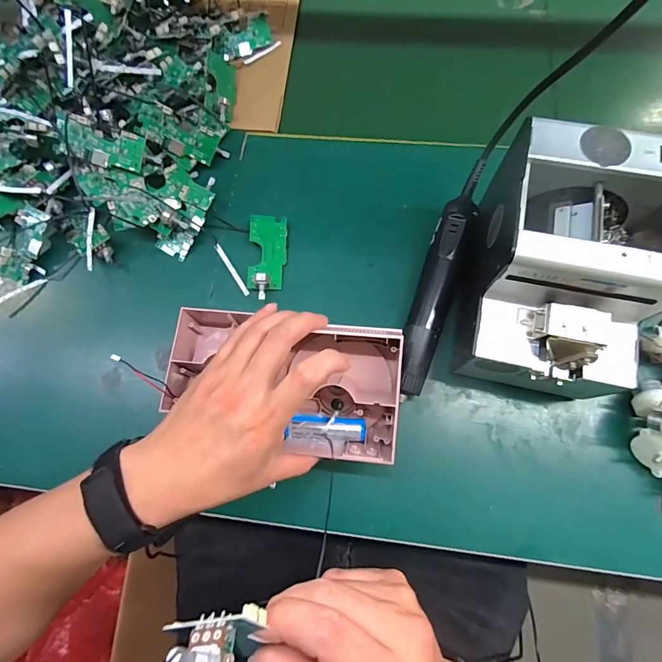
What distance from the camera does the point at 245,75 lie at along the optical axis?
51.1cm

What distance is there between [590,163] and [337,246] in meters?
0.241

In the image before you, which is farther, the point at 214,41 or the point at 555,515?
the point at 214,41

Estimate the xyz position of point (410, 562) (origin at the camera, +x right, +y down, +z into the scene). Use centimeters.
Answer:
(9.6, 28.0, 46.5)

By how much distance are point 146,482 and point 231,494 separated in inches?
2.12

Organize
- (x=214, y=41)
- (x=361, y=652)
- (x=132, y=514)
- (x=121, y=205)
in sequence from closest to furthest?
(x=361, y=652) < (x=132, y=514) < (x=121, y=205) < (x=214, y=41)

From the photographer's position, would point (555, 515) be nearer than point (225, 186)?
Yes

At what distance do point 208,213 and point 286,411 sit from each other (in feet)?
0.948

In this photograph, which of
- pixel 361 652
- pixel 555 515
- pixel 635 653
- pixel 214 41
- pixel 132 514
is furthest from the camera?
pixel 635 653

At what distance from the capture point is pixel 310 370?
9.66 inches

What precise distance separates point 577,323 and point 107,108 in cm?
50.1

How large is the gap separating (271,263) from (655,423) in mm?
387

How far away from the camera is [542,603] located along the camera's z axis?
37.43 inches

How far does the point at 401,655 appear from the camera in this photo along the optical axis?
0.181 m

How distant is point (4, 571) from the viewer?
0.769ft

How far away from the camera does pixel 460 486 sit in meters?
0.363

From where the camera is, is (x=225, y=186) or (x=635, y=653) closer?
(x=225, y=186)

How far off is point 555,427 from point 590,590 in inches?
34.76

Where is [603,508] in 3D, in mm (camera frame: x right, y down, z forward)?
(247, 161, 349)

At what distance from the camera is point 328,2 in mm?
550

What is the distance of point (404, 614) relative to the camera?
7.77 inches

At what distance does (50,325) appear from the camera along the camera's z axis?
445 millimetres

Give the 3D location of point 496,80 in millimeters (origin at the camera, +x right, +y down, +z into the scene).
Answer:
(195, -294, 453)
